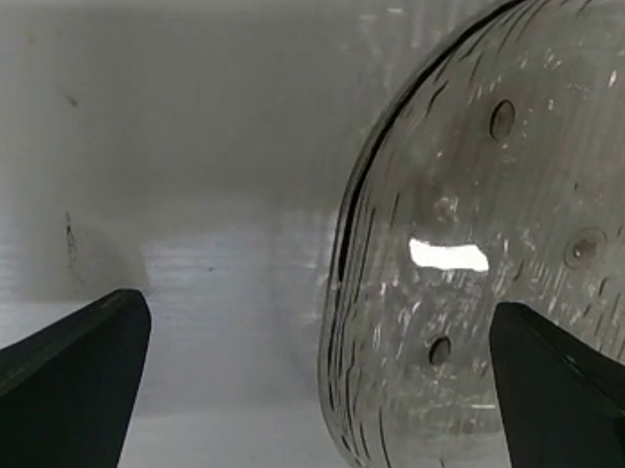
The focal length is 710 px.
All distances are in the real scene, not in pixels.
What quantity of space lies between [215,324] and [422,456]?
7.6 cm

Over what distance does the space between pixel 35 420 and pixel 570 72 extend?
0.125m

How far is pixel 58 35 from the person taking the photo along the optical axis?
12.9 cm

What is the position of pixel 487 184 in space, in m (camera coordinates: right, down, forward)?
(0.040, -0.011, 0.162)

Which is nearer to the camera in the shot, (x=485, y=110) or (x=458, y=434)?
(x=485, y=110)

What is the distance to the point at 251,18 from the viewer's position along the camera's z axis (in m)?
0.134

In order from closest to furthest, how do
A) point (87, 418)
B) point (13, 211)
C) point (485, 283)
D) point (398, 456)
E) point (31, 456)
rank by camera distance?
1. point (31, 456)
2. point (87, 418)
3. point (13, 211)
4. point (485, 283)
5. point (398, 456)

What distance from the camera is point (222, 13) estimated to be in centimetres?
13.3

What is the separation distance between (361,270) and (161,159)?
53 mm

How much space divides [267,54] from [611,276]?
4.27 inches

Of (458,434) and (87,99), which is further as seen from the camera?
(458,434)

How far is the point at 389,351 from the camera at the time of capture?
17.9cm

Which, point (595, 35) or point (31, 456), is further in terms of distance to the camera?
point (595, 35)

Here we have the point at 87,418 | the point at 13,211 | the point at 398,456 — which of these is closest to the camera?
the point at 87,418

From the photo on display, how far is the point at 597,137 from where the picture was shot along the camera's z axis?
16.2 centimetres

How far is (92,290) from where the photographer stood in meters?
0.154

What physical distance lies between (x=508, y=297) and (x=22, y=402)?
12.2 cm

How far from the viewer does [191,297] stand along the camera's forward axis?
15.9 centimetres

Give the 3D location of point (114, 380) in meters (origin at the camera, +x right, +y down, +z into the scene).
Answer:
(-0.037, 0.027, 0.134)

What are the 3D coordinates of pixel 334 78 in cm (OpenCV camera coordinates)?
(0.4, -3.1, 14.3)

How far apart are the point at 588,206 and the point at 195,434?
0.369ft

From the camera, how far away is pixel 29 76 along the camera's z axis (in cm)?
13.1

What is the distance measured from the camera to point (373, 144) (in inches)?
5.97
